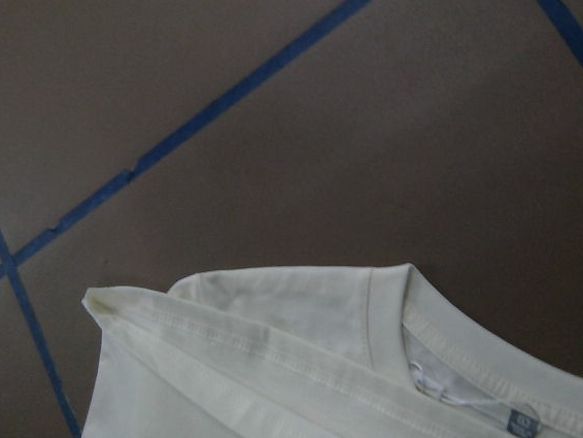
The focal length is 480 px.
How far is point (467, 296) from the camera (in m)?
0.257
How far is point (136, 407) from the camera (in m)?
0.317
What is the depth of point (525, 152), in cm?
25.0
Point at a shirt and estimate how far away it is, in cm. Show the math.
Position in the image: (276, 380)
Edges: (96, 378), (582, 378)
Span in pixels = 582 − 96 = 486 px
Real span ≈ 29.9 cm
Depth = focal length × real span / span in pixels = 480 × 29.9 / 486 = 29.5 cm
